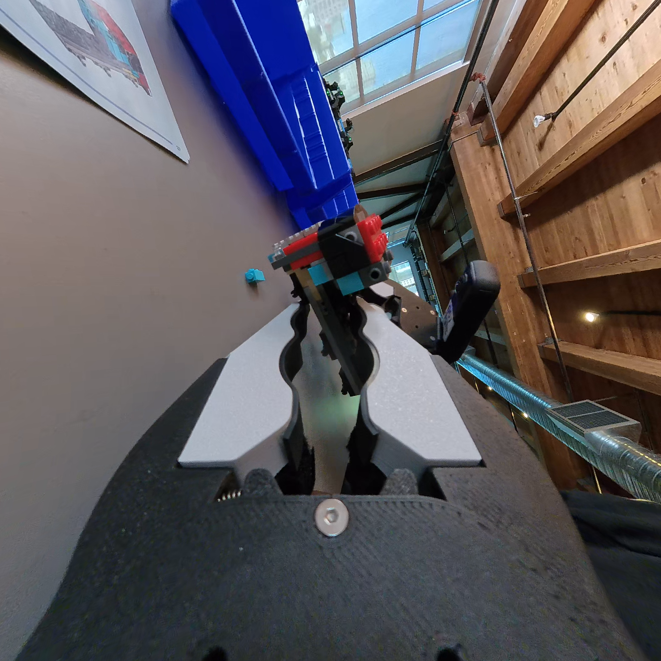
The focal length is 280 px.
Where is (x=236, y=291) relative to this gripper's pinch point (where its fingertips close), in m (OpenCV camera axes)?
(-0.066, -0.011, 0.042)

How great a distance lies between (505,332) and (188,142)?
547.3 centimetres

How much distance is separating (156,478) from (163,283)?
0.10m

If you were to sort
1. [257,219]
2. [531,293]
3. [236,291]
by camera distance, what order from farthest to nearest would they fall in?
[531,293]
[257,219]
[236,291]

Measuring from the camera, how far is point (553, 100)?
320.7cm

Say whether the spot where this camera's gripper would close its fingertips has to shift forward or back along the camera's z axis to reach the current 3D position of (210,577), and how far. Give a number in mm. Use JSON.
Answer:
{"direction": "back", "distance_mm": 109}

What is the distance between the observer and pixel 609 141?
100.32 inches

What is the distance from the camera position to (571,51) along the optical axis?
9.230 ft

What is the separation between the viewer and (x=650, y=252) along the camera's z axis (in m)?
2.32

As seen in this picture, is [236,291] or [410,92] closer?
[236,291]

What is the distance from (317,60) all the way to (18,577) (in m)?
4.18

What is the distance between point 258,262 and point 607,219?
423.6 cm

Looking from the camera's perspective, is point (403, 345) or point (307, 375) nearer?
point (403, 345)

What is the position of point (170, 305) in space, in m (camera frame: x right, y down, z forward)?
(-0.075, -0.012, 0.131)

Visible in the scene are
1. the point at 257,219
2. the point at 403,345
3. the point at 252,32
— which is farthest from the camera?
the point at 252,32

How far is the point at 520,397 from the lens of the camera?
4277 mm

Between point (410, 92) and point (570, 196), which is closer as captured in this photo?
point (570, 196)

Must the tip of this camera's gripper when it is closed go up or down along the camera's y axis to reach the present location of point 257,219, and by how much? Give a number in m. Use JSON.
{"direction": "up", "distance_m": 0.095}

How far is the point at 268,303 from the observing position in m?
0.24

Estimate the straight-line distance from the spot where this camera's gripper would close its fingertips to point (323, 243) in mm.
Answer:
47

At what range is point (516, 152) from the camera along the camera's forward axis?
4138 mm

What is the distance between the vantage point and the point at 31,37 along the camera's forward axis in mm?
99

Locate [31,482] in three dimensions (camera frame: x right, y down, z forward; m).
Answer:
(-0.074, 0.037, 0.068)

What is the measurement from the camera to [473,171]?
15.098ft

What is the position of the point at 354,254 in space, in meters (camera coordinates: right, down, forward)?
(0.010, -0.031, 0.111)

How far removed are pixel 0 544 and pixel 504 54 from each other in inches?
202.25

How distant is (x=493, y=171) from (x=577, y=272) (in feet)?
7.67
